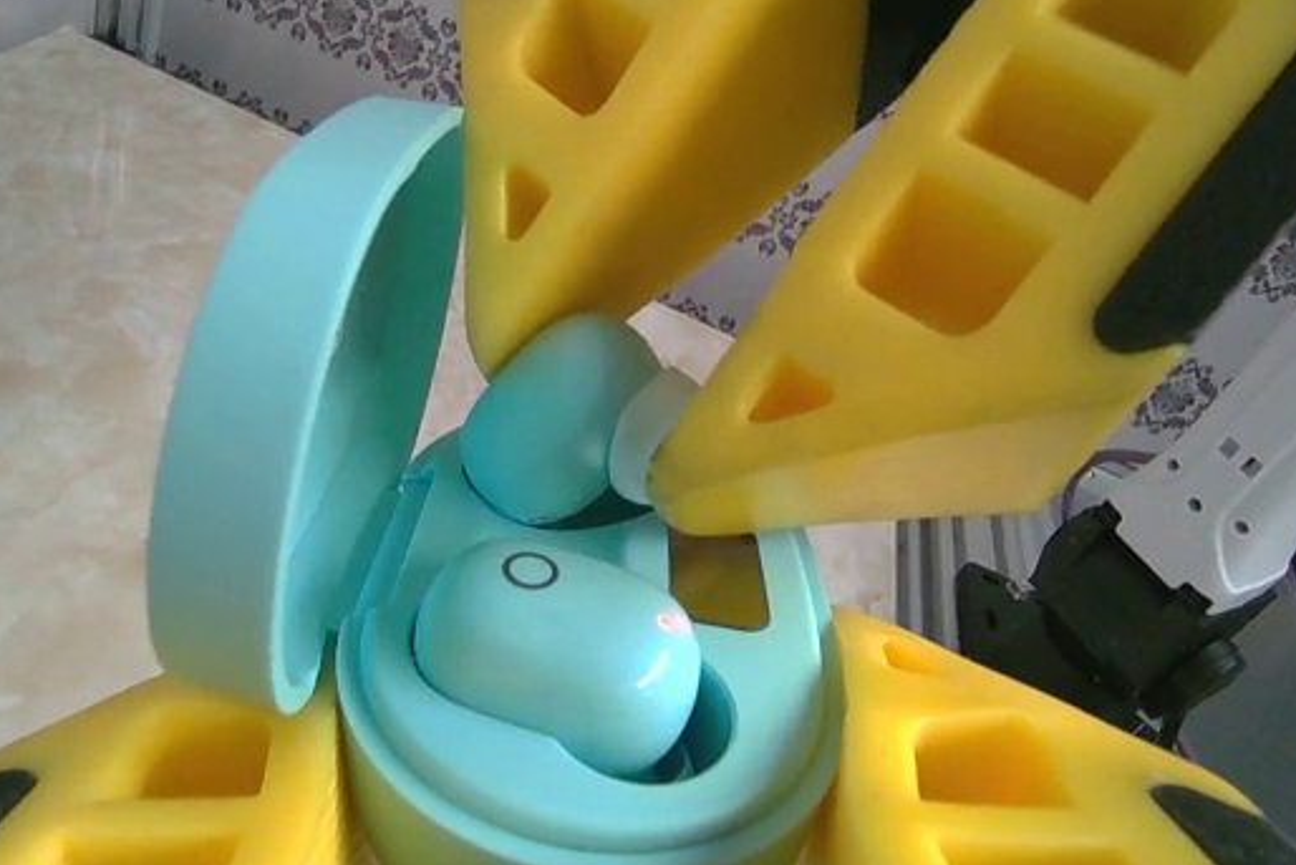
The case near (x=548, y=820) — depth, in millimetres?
About 65 mm
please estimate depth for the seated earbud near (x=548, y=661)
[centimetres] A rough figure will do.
About 7 cm
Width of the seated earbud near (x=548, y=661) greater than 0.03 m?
No
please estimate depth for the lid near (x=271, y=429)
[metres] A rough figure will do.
About 0.06 m
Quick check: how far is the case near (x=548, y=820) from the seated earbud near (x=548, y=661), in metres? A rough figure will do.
About 0.01 m
